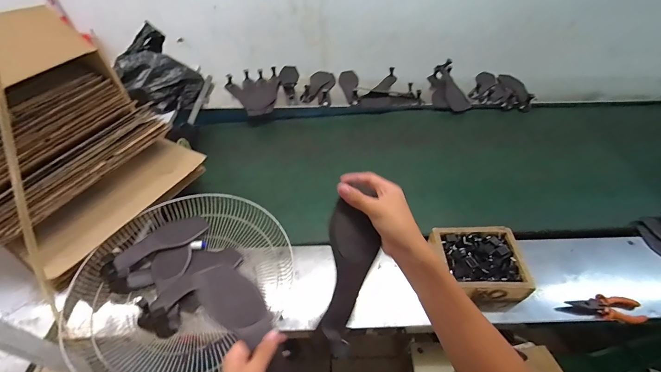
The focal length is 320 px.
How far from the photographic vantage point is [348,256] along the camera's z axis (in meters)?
0.438

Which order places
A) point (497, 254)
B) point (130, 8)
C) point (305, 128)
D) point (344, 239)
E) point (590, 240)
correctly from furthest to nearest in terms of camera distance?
point (130, 8), point (305, 128), point (590, 240), point (497, 254), point (344, 239)

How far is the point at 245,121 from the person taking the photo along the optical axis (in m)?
1.148

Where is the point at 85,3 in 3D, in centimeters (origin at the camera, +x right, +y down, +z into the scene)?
(-131.5, -97.7, 170.6)

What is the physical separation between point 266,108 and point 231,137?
160mm

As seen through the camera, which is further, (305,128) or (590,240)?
(305,128)

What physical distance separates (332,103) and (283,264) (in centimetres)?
67.4

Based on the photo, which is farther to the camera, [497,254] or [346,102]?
[346,102]

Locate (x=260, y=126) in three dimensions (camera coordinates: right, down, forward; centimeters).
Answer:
(-24.9, -21.3, 113.4)

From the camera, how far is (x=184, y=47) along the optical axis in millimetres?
1884

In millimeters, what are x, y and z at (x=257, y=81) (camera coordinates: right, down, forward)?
(-286, -405, 1237)

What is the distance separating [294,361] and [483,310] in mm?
868

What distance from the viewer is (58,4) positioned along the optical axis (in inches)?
66.35

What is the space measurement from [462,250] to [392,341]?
28.36 inches

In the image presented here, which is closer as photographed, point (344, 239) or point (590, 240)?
point (344, 239)

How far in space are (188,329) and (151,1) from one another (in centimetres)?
183.0

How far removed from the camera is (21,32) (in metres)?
0.743

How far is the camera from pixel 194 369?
57.5cm

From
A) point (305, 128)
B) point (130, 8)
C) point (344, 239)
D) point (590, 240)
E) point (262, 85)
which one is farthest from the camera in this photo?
point (130, 8)

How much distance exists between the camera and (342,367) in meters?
1.273

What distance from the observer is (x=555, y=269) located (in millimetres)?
738

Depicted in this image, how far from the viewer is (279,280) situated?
0.718 meters

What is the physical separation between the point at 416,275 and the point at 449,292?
0.045m
